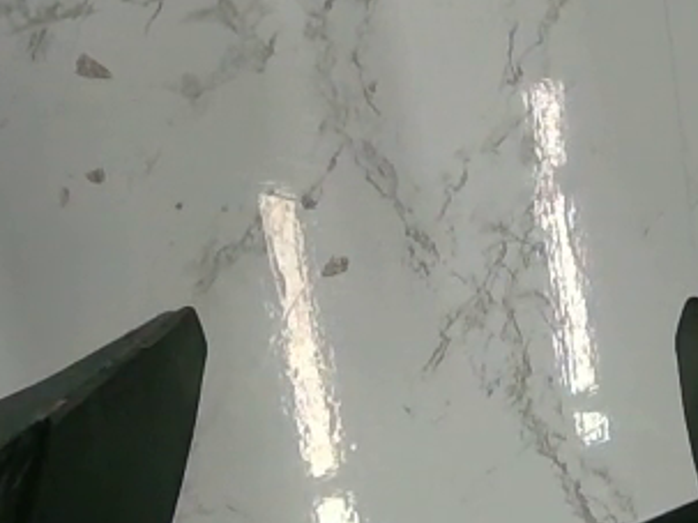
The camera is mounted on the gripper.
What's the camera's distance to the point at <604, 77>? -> 363 mm
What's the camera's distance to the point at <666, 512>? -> 393 mm
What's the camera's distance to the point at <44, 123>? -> 287 mm
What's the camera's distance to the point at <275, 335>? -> 320 mm
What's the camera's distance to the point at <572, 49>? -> 356 mm
